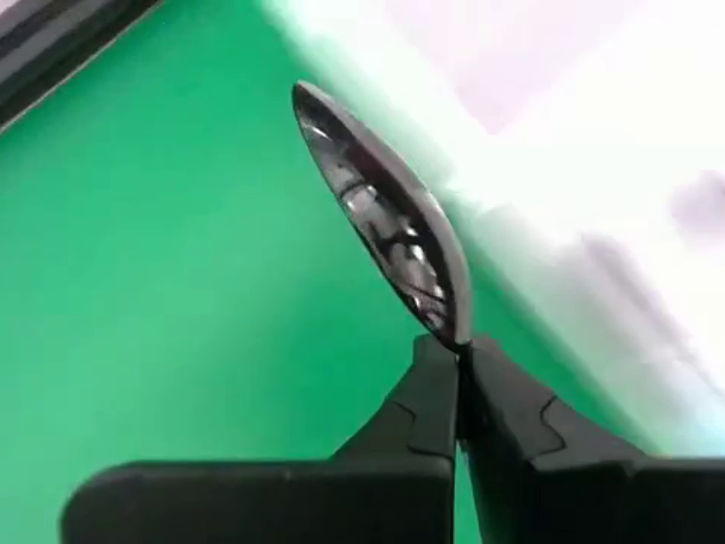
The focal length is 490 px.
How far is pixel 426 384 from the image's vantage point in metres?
0.078

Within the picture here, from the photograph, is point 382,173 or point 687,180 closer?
point 382,173

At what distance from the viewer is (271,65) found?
21.7cm

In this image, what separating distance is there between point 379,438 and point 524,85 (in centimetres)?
20.0

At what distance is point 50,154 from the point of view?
210 millimetres

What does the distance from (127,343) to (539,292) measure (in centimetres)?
17.5

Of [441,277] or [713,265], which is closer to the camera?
[441,277]

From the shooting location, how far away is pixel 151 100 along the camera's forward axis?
21.4 centimetres

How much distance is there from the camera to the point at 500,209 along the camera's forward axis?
0.701 ft

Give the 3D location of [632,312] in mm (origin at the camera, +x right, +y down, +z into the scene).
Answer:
(123, 18, 212)

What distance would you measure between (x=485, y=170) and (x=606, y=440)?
0.170 metres

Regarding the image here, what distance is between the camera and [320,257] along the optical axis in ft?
0.696

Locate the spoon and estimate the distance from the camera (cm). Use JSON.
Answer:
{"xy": [379, 225], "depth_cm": 9.3}

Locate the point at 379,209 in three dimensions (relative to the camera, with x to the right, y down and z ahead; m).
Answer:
(0.004, -0.012, 0.093)

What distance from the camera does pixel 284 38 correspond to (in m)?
0.218

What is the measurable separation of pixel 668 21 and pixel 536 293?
0.149 meters

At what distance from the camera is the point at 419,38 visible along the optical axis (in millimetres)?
215

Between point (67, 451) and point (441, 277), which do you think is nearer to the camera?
point (441, 277)
